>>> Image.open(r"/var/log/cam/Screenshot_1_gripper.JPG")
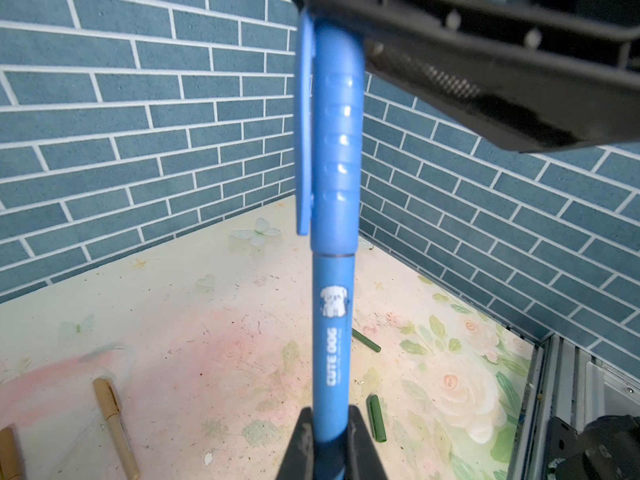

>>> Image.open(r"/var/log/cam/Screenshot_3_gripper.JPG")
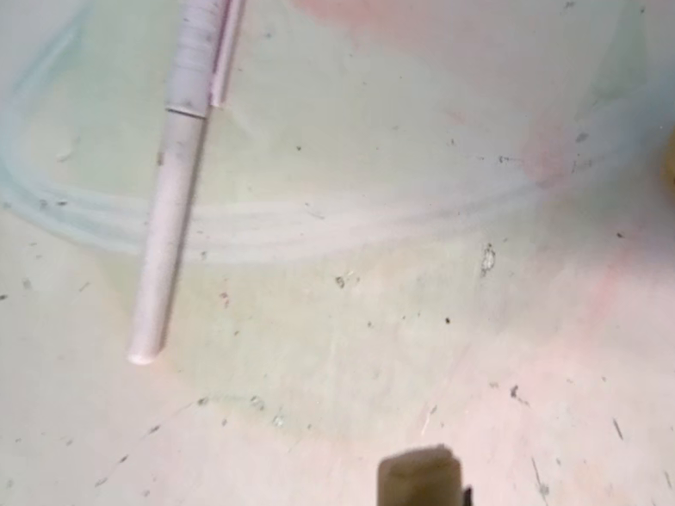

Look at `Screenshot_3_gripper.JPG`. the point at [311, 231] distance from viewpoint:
7 inches.
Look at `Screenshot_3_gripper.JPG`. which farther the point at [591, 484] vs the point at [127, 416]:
The point at [127, 416].
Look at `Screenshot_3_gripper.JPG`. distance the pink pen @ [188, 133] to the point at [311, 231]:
2 inches.
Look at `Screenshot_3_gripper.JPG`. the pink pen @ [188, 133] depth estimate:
8 inches.
